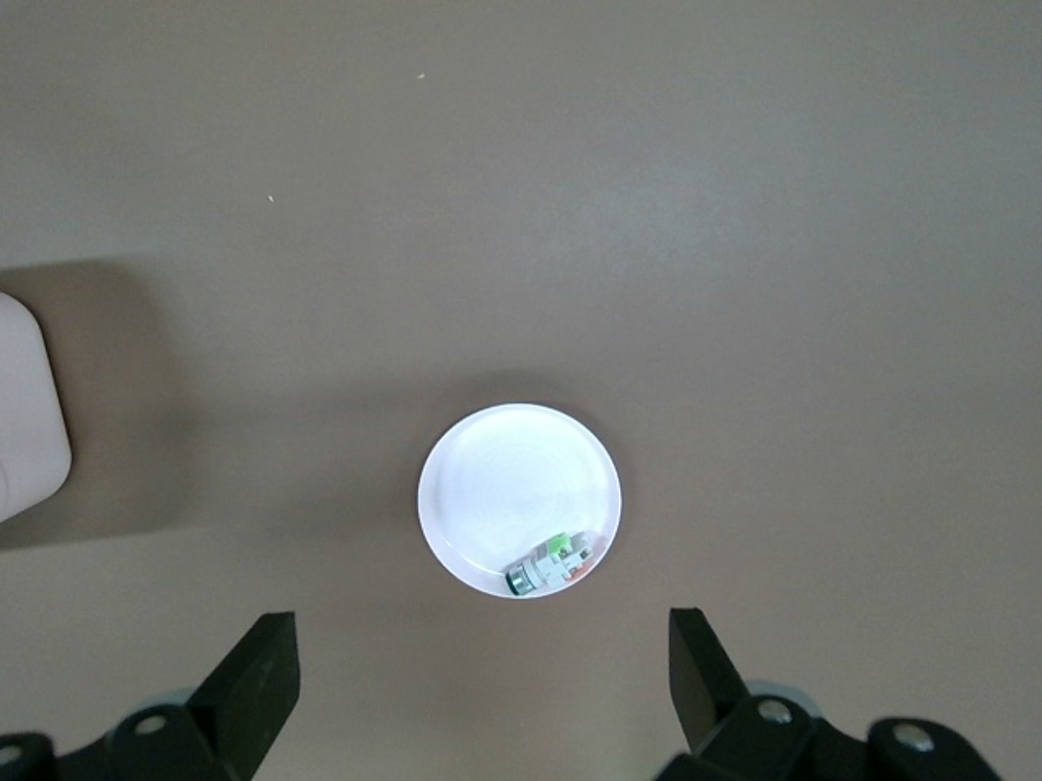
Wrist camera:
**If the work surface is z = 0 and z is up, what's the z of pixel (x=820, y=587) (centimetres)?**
0.0

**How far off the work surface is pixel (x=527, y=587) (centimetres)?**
2.9

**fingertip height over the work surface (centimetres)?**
41.3

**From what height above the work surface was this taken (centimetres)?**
56.5

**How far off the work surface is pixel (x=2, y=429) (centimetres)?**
9.3

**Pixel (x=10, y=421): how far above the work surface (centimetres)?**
8.0

